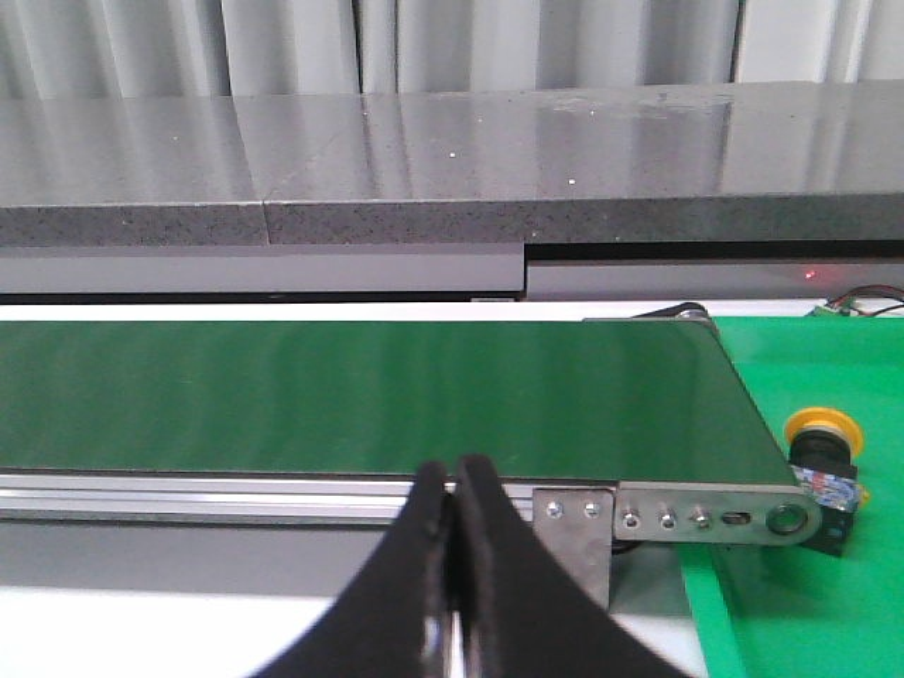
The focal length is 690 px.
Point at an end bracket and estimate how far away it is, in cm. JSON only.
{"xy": [678, 519], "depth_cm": 28.8}
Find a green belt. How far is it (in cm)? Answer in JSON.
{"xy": [369, 397], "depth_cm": 35.8}
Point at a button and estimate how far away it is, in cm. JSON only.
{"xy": [822, 468], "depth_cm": 35.2}
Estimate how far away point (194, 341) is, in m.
0.420
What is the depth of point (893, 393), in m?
0.460
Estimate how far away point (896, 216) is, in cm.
54.6
